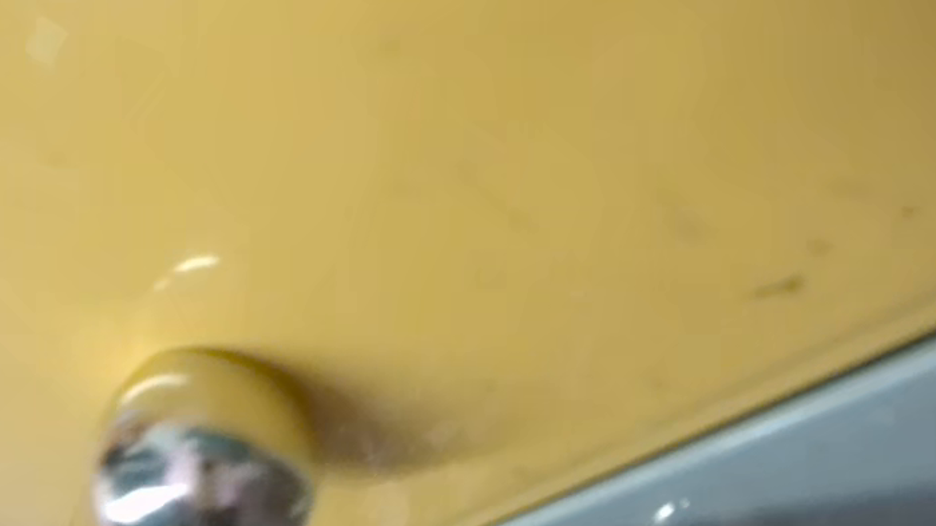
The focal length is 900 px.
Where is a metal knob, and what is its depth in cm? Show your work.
Position in the image: (205, 481)
Edge pixels: (102, 449), (310, 502)
Size in pixels = √((310 − 102)² + (502 − 449)²) = 215 px
Physical size ≈ 2.0 cm
Depth = focal length × physical size ÷ size in pixels = 900 × 2.0 ÷ 215 = 8.4 cm
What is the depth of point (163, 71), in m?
0.055
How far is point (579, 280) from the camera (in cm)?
6.5
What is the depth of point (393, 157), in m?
0.058
